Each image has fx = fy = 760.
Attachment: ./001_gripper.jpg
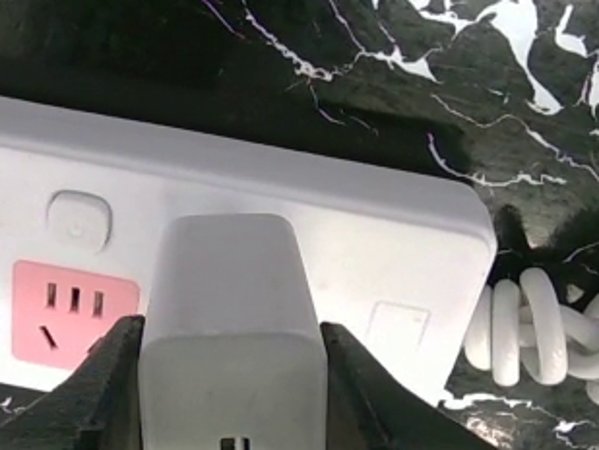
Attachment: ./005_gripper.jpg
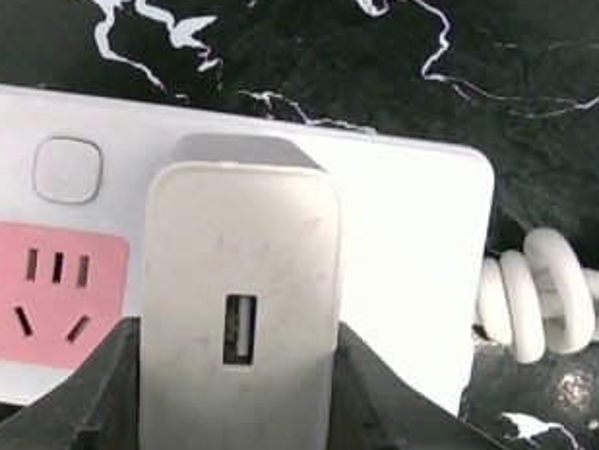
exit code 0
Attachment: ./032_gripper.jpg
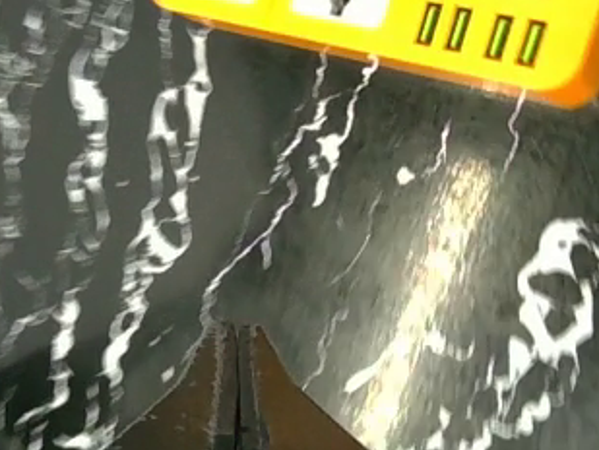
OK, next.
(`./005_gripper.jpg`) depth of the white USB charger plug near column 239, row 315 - 121 millimeters
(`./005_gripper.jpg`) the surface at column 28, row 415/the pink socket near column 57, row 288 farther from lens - the pink socket near column 57, row 288
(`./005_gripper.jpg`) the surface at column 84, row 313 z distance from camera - 179 millimeters
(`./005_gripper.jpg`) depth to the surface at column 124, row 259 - 178 millimeters
